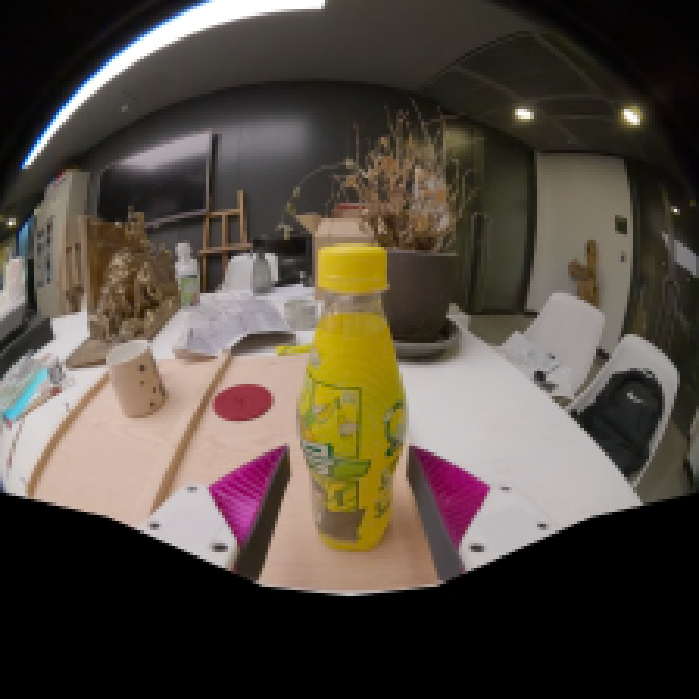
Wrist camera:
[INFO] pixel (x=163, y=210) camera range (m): 1.844
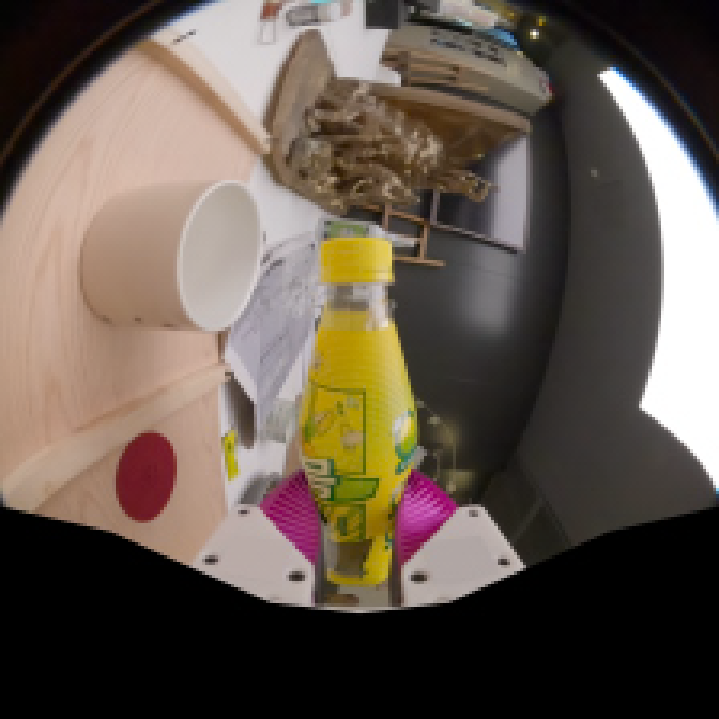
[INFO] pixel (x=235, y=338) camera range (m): 0.326
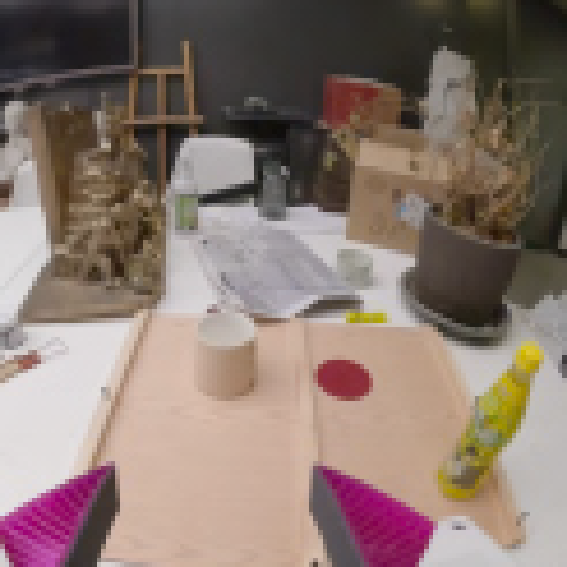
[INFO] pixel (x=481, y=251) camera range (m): 0.675
